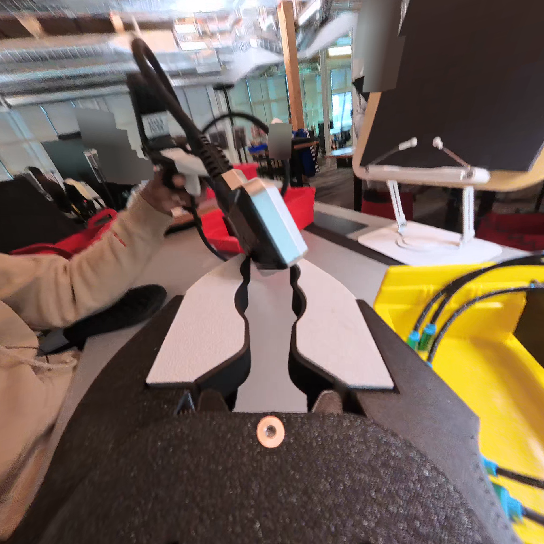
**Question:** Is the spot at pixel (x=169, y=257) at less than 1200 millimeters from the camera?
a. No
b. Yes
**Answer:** b.

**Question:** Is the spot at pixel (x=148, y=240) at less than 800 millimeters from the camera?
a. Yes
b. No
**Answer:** a.

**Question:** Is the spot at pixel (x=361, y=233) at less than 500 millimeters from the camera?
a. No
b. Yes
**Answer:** a.

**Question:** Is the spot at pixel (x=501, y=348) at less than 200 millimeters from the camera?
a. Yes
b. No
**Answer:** b.

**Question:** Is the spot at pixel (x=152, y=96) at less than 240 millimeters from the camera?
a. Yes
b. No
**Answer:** b.

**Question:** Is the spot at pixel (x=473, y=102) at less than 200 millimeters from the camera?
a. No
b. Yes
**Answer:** a.

